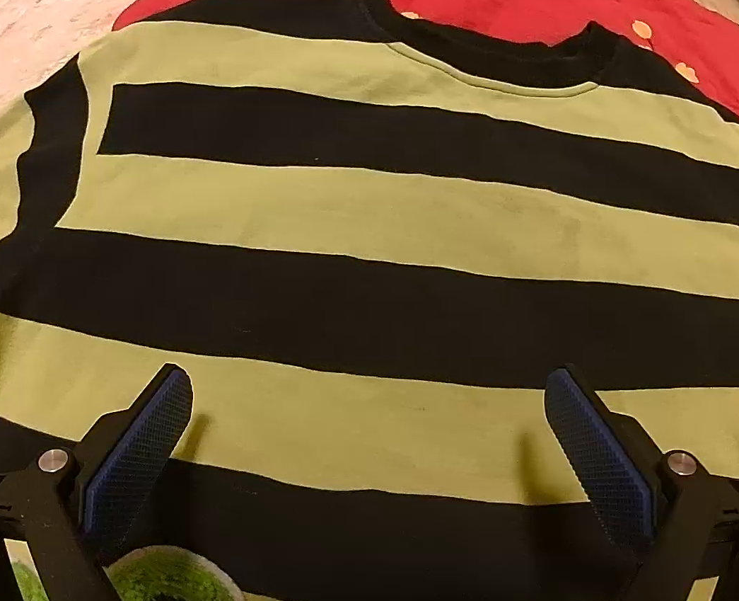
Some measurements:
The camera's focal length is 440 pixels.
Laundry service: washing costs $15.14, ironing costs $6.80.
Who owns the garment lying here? Can't tell from the photo.
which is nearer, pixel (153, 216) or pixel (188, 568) pixel (188, 568)
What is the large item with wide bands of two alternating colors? A sweater.
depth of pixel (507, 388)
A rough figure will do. about 14 cm
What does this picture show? A black and yellow-green striped sweater lies flat on top of red and pale pink fabric, with two gripper fingers with blue pads reaching in from the bottom.
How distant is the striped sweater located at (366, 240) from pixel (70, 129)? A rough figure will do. about 16 cm
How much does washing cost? $15.14
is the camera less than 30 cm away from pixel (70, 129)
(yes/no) yes
